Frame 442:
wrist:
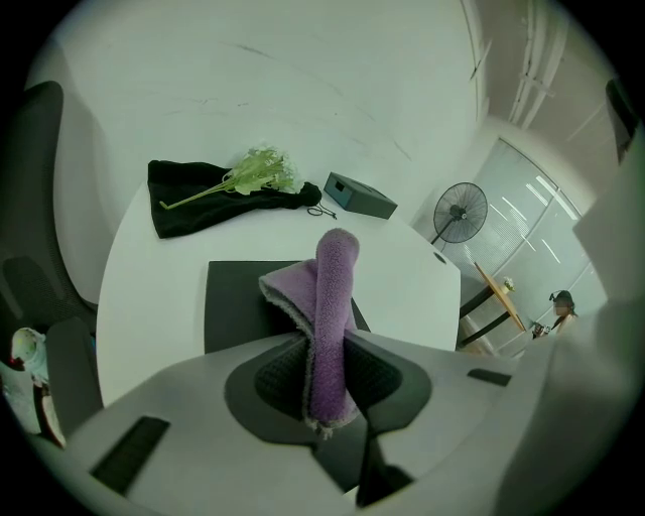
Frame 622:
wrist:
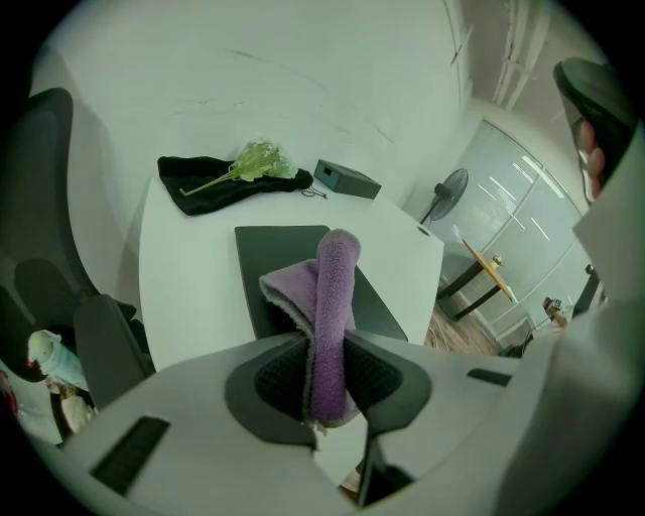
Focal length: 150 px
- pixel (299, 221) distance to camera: 272 mm
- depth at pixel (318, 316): 99 mm
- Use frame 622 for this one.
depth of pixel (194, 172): 250 mm
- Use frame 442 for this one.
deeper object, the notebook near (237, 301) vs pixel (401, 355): the notebook near (237, 301)
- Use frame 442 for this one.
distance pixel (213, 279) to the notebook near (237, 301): 33 mm
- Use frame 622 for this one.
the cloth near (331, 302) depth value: 102 mm
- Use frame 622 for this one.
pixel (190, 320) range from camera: 100 mm
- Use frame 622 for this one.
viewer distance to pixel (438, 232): 2064 mm
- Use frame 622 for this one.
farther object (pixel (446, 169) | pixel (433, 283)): pixel (446, 169)
